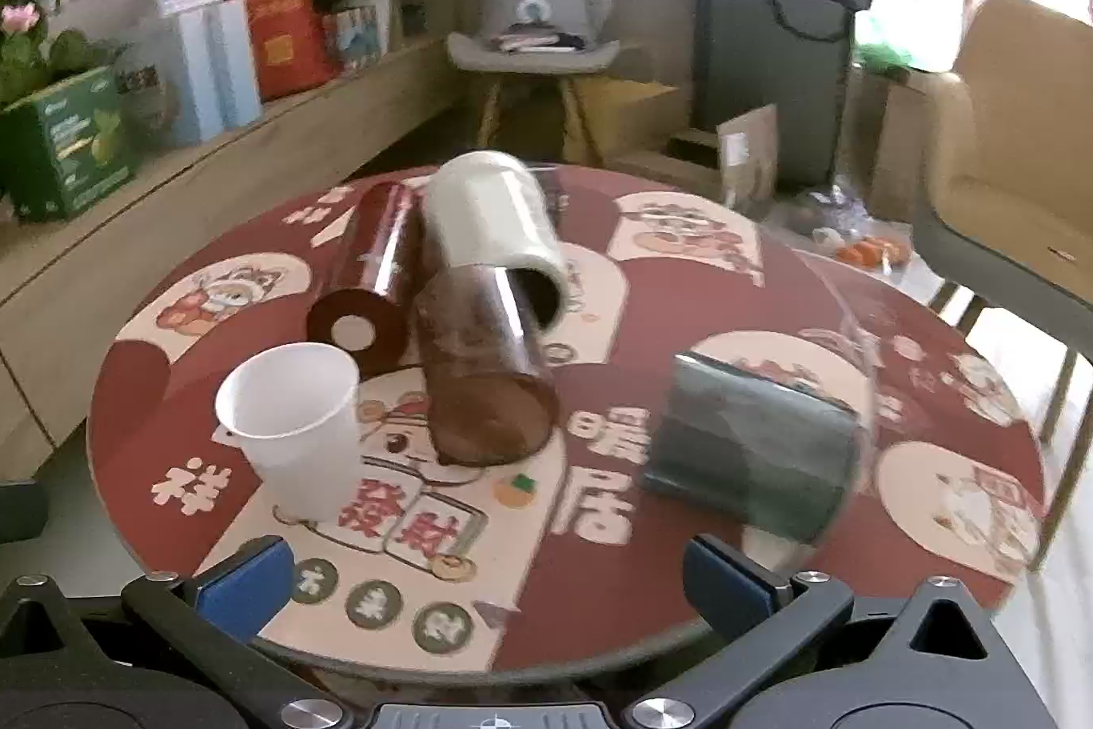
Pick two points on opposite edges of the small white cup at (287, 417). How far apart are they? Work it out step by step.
Real size ≈ 8.2 cm
Opposite edges: (286, 345), (289, 514)
Size in the image = √((289 - 286)² + (514 - 345)²) = 169 px
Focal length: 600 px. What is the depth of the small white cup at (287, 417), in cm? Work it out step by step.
Distance = focal length × real size / size in the image = 600 × 8.2 / 169 = 29.1 cm
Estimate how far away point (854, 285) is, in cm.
54.5
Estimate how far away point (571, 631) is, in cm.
22.9
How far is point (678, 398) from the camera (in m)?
0.25
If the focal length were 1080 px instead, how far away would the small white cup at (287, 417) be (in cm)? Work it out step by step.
Distance = focal length × real size / size in the image = 1080 × 8.2 / 169 = 52.4 cm
